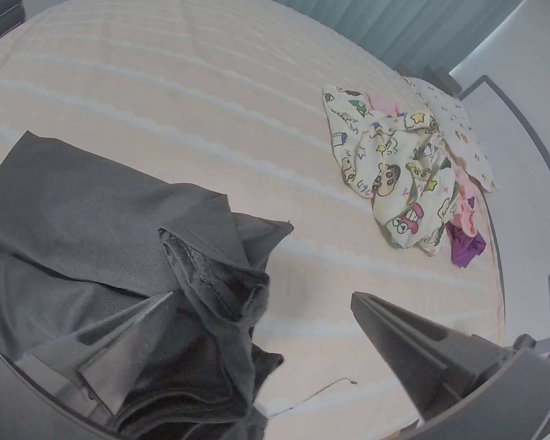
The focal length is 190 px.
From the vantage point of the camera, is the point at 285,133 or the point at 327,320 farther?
the point at 285,133

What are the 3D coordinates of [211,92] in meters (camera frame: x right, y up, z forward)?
(-0.081, 0.166, 0.208)

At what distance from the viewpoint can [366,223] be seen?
242 mm

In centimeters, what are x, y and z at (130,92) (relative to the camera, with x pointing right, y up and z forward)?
(-17.3, 15.3, 16.0)

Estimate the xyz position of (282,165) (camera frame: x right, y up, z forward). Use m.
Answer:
(0.009, 0.062, 0.213)

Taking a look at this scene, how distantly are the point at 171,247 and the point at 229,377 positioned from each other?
101 millimetres

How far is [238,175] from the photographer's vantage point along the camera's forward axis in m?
0.186

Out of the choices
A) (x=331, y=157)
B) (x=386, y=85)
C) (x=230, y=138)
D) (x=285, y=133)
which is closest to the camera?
(x=230, y=138)

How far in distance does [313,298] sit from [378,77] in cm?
80.8

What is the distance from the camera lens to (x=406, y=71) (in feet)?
3.234

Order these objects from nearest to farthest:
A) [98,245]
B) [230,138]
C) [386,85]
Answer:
[98,245] < [230,138] < [386,85]

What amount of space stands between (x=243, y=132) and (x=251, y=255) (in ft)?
0.473

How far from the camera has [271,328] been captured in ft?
0.503

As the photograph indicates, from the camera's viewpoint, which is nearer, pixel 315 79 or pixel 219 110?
pixel 219 110

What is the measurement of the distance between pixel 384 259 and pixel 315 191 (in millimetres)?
133

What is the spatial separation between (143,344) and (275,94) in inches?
12.47

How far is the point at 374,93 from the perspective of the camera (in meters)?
0.447

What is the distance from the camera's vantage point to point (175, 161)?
163mm

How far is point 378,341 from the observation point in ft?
0.226

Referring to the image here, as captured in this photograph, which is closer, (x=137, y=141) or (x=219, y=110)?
(x=137, y=141)

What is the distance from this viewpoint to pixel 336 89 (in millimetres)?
310

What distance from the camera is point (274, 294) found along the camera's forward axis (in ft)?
0.537

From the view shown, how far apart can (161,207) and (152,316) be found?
0.086 metres
